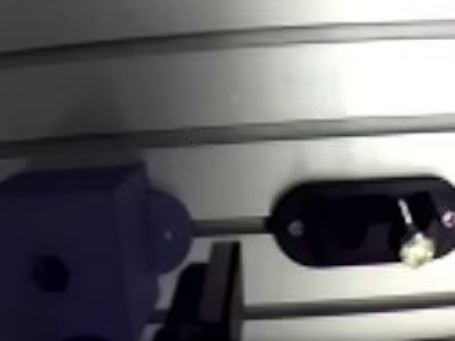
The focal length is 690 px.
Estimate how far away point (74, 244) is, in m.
0.300
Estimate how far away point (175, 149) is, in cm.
36.3
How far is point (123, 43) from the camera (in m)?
0.359
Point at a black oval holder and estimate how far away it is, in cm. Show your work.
Position in the image: (369, 221)
Opposite edges: (366, 177), (370, 264)
Apparent size = √((370 - 366)² + (264 - 177)²) = 87 px
Real size ≈ 4.5 cm
Depth = focal length × real size / apparent size = 690 × 4.5 / 87 = 35.7 cm
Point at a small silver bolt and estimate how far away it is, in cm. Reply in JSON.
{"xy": [414, 250], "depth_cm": 32.1}
